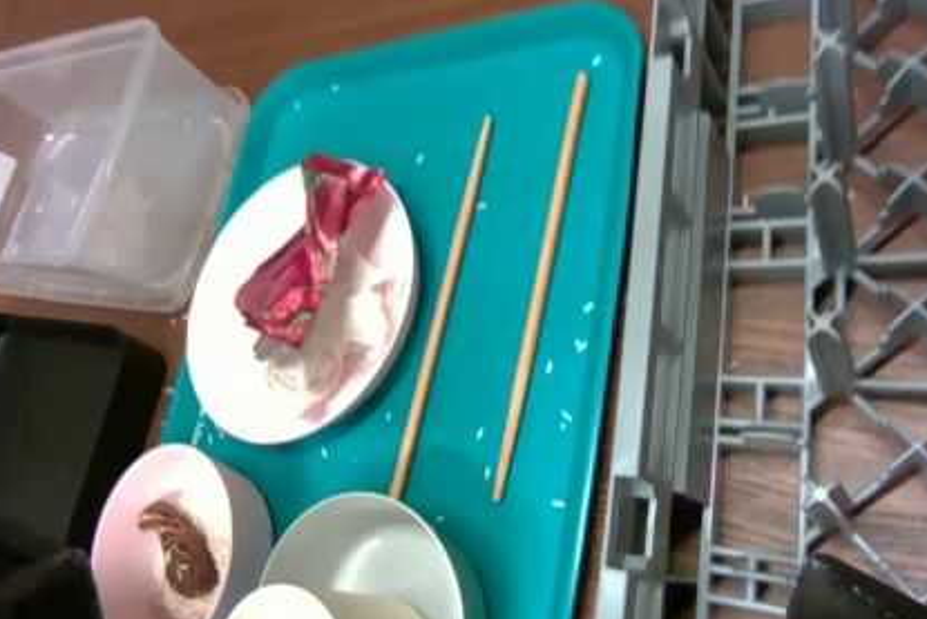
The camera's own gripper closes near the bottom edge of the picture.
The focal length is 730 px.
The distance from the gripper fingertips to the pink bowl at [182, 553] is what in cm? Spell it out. thirty-eight centimetres
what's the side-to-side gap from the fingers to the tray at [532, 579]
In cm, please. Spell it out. right by four centimetres
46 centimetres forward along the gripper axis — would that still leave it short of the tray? no
